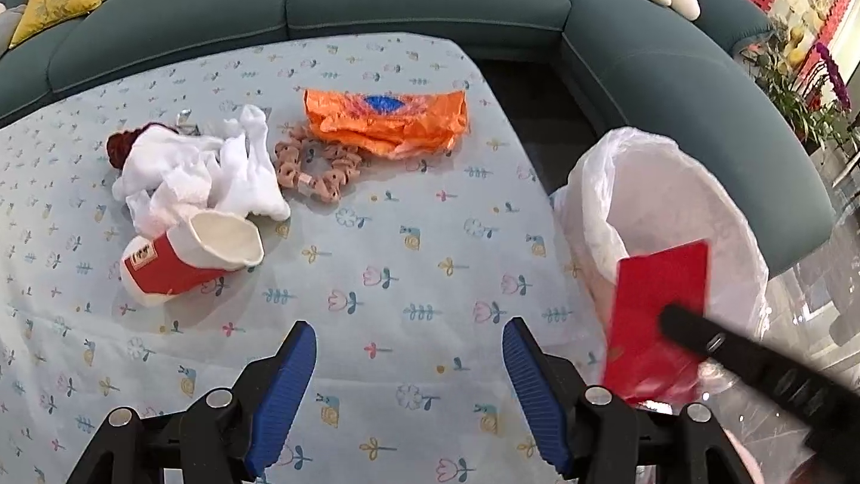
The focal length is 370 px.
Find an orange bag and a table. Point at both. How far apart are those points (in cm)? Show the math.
Orange bag: pixel (387, 120), depth: about 30.6 cm
Table: pixel (406, 437), depth: about 19.4 cm
Offset across the image: about 21.7 cm
Depth offset = 30.6 - 19.4 = 11.2 cm
Total distance = sqrt(offset across the image^2 + depth offset^2) = sqrt(21.7^2 + 11.2^2) = 24.4 cm
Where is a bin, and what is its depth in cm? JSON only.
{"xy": [722, 210], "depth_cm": 30.5}
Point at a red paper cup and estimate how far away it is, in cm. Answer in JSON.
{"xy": [191, 258], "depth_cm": 17.7}
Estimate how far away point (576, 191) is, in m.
0.279
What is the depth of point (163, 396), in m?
0.186
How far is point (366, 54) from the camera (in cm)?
40.1
